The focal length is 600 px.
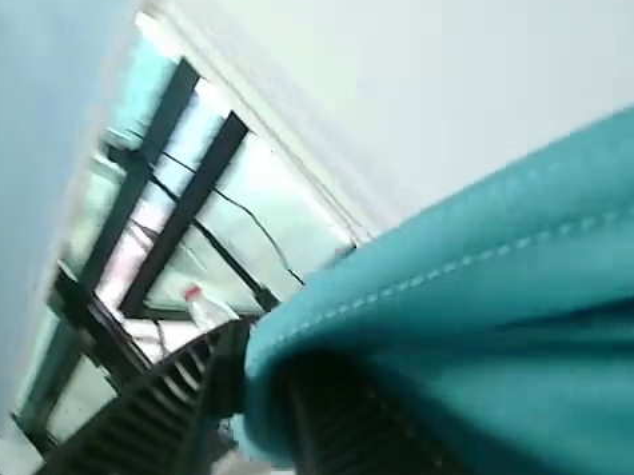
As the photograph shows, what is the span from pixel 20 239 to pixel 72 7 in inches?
20.44

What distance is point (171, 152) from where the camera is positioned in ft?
5.154

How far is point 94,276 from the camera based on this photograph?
195.4cm

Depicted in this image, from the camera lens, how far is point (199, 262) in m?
1.756

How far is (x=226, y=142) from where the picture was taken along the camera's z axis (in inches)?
58.21

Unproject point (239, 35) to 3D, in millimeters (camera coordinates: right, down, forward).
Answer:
(-98, -257, 758)

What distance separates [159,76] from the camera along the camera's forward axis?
1.455 metres

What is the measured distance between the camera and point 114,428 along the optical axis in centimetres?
9.3

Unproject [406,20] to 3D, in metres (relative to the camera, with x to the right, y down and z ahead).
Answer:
(0.092, -0.224, 0.624)

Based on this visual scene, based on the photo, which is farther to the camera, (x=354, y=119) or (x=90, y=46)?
(x=90, y=46)

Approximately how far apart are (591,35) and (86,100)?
73.6 cm

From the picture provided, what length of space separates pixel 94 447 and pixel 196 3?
77.3 centimetres

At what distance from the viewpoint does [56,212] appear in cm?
109.6

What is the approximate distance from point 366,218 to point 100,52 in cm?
48.1

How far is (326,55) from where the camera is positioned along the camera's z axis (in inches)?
27.50

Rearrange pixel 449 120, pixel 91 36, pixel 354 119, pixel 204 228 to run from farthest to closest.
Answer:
pixel 204 228 → pixel 91 36 → pixel 354 119 → pixel 449 120

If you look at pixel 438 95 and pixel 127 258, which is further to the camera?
pixel 127 258

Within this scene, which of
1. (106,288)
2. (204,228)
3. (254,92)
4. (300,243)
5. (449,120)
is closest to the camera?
(449,120)

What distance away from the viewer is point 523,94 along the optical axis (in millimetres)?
580

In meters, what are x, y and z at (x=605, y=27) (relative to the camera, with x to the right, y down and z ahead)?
(0.243, -0.178, 0.519)

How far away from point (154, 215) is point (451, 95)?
124.1 cm

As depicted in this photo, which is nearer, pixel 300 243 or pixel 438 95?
pixel 438 95

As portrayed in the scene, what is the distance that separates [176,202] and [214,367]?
158.2cm
